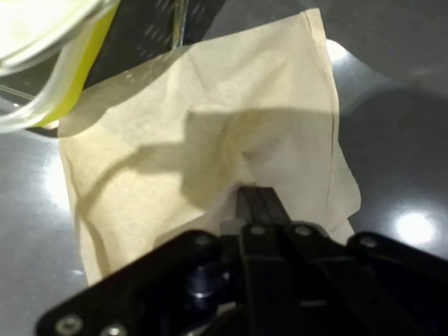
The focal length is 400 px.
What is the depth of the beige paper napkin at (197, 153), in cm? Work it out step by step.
Physical span ≈ 15.6 cm
Opposite edges: (67, 182), (338, 123)
Span in pixels = √((338 - 67)² + (182 - 123)²) = 277 px
Depth = focal length × physical span / span in pixels = 400 × 15.6 / 277 = 22.5 cm
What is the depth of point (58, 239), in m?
0.229
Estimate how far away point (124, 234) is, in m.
0.219
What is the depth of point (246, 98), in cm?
22.0
